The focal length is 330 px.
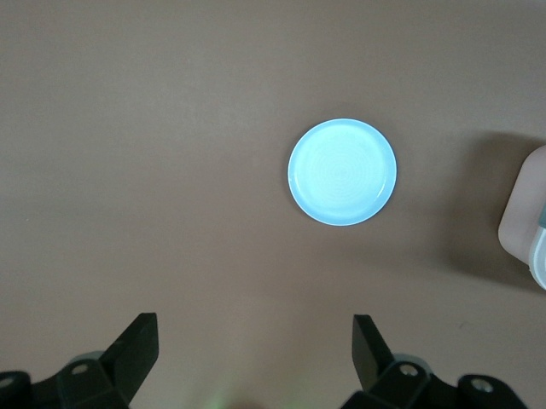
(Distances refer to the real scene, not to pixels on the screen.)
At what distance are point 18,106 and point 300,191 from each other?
566 millimetres

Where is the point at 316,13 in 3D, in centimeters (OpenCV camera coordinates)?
(6.8, -32.8, 55.2)

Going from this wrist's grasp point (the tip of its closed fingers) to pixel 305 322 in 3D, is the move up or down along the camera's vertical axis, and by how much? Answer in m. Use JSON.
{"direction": "down", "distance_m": 0.163}

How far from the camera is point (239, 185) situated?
24.22 inches

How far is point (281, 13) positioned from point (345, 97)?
0.587 feet

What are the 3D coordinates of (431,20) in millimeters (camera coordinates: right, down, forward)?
(255, -307, 537)

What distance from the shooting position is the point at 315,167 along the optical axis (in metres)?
0.591

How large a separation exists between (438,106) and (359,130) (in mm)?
139

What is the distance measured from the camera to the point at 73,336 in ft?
2.327

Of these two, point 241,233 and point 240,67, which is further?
point 241,233

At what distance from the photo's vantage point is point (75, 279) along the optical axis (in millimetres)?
685

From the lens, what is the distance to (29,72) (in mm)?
618

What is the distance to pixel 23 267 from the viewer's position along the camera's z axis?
692 mm

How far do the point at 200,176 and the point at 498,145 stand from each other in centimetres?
52.7

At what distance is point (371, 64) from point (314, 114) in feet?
0.411

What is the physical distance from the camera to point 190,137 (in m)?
0.609

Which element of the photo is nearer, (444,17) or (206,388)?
(444,17)

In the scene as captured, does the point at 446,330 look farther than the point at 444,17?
Yes

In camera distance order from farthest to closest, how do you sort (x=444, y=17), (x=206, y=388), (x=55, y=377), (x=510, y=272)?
1. (x=206, y=388)
2. (x=510, y=272)
3. (x=444, y=17)
4. (x=55, y=377)

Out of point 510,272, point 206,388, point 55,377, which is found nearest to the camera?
point 55,377

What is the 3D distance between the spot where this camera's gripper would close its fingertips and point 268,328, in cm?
52.7

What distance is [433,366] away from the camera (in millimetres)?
638

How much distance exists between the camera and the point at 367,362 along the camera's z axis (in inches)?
5.00

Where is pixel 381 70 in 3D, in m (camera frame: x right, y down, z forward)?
(0.179, -0.234, 0.556)

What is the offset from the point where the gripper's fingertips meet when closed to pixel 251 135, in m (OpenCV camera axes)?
(-0.034, -0.193, 0.434)

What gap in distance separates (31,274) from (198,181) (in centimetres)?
42.3

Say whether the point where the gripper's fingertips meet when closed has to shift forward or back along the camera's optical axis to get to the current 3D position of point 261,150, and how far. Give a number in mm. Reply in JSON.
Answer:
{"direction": "forward", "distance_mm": 436}
